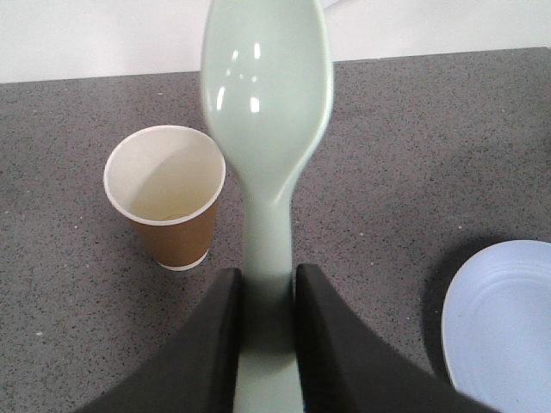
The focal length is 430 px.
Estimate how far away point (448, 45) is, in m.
0.597
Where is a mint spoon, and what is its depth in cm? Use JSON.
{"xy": [266, 103], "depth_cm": 11.8}
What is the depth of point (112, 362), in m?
0.356
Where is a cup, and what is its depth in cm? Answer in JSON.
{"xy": [167, 198], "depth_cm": 39.6}
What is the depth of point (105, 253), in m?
0.406
